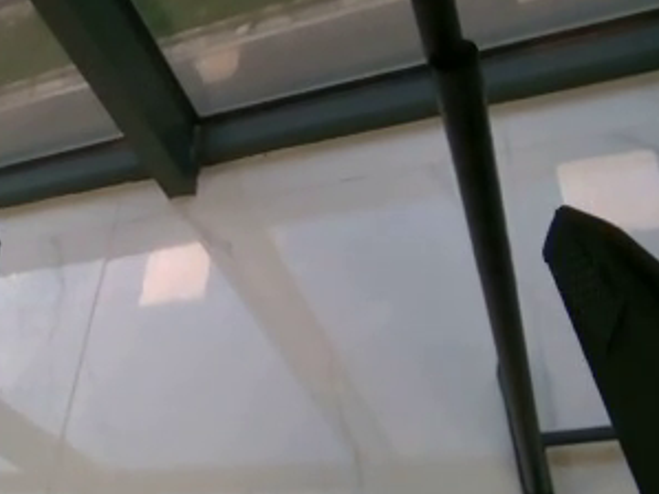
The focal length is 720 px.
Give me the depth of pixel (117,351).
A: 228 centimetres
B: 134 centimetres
B
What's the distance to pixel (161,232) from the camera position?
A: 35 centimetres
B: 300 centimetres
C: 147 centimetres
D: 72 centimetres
C
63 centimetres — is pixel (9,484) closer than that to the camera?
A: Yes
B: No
B
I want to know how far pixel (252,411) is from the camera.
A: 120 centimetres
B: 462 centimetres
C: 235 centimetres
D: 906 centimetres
A
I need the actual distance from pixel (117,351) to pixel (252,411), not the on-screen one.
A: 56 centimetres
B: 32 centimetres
B
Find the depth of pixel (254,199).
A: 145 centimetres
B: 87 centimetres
A
